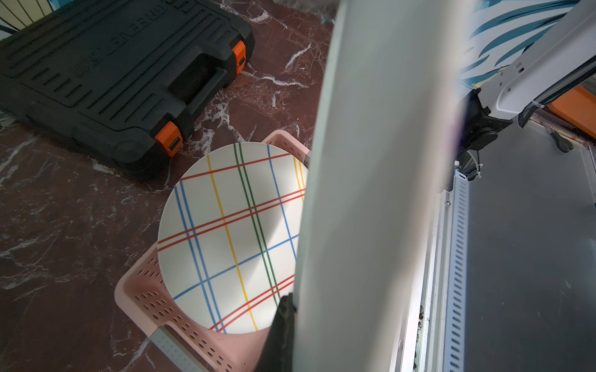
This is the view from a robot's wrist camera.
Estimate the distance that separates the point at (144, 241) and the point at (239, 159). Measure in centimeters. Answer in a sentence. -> The Euclidean distance from the point at (144, 241) to the point at (239, 159) measures 19.1 centimeters.
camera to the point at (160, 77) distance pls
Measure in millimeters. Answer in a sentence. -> In this image, the depth of the point at (160, 77) is roughly 342 millimeters.
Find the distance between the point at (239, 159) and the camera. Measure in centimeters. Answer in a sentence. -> The distance from the camera to the point at (239, 159) is 30.8 centimeters.
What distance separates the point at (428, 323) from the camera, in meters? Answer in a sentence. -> The camera is separated from the point at (428, 323) by 0.365 meters.
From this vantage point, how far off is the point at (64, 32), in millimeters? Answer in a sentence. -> The point at (64, 32) sits 335 millimeters from the camera.
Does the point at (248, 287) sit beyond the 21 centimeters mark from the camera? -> Yes
